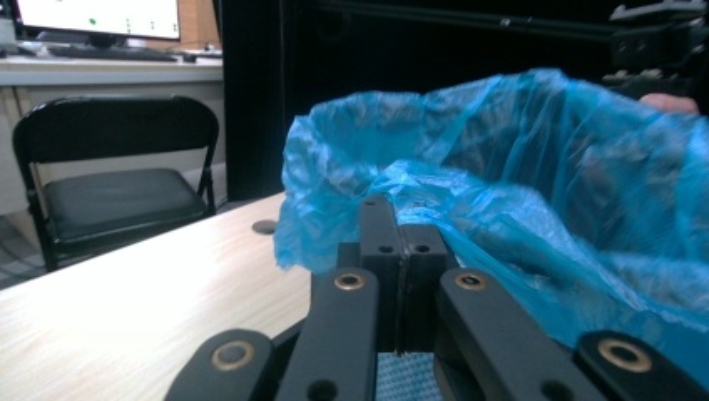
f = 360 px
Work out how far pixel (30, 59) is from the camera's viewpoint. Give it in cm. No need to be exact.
122 cm
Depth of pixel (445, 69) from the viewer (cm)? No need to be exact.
134 cm
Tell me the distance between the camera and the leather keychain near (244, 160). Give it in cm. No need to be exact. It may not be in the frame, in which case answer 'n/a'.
n/a
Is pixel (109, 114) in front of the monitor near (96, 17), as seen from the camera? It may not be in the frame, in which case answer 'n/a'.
yes
